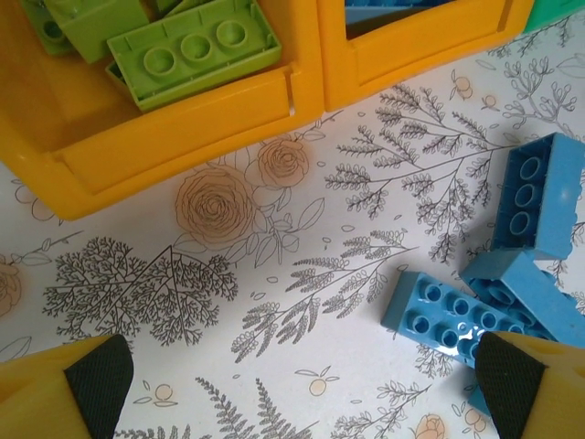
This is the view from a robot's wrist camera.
Considering only the image's vertical axis, the way the smaller blue brick at (431, 313) lies from the orange bin at (79, 145) is down.
Relative to the orange bin at (79, 145), the smaller blue brick at (431, 313) is on the right in the image.
